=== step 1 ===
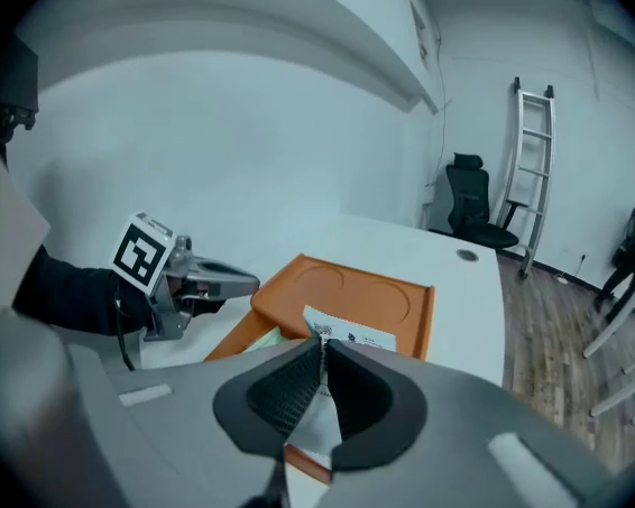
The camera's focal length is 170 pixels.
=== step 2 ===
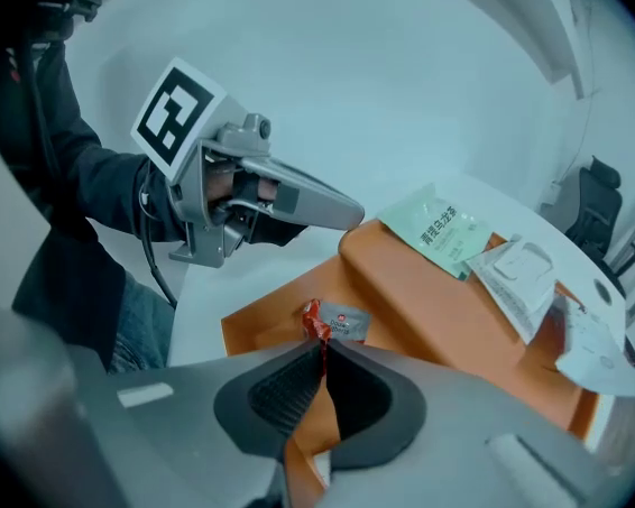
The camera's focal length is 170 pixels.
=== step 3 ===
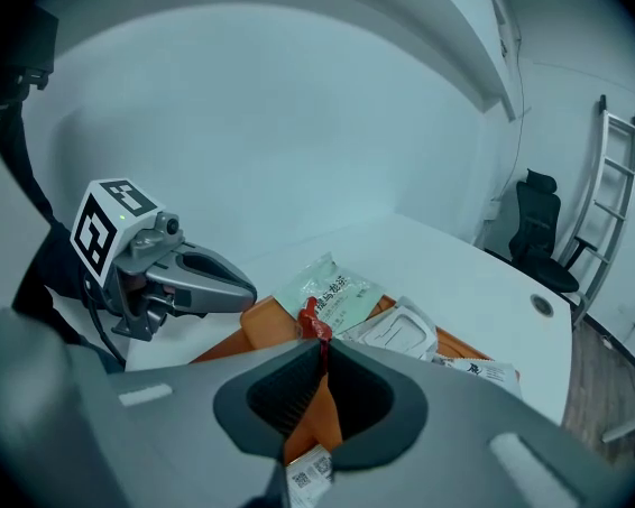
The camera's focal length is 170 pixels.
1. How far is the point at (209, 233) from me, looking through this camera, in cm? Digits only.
32.2
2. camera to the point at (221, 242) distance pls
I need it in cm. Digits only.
34.3
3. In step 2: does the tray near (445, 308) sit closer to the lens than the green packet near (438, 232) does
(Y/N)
Y.
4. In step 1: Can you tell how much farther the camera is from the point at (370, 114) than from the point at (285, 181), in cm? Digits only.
20.7
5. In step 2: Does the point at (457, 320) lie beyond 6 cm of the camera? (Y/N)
Y.
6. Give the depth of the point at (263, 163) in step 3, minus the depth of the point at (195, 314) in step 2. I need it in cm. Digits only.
10.1
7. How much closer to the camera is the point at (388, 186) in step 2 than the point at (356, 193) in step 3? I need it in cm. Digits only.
8.0
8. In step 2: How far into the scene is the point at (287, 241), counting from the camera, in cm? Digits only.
19.0
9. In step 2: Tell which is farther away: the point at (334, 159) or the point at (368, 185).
point at (368, 185)
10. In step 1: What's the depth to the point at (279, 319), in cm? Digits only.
22.7
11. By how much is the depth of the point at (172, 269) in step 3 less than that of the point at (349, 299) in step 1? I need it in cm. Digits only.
10.5
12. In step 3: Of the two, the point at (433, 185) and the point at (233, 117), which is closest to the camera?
point at (233, 117)
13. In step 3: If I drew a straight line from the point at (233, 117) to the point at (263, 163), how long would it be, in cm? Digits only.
10.5
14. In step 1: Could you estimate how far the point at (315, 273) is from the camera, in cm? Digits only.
29.9
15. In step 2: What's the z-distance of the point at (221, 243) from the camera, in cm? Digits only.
13.9
